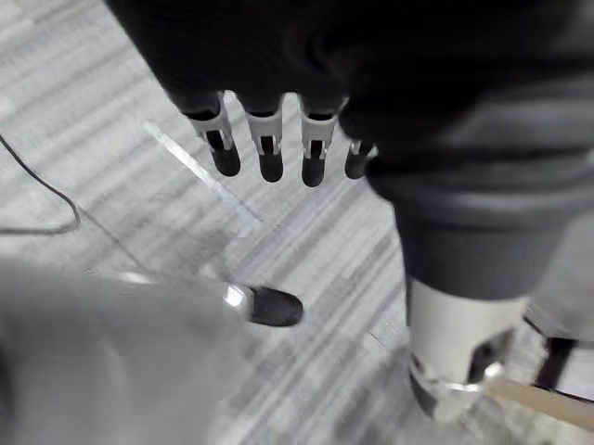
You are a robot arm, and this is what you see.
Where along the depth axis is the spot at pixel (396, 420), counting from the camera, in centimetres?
52.3 cm.
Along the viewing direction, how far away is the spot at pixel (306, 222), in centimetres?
59.7 cm.
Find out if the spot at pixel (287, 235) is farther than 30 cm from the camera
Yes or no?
Yes.
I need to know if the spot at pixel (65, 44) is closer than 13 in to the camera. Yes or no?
No.
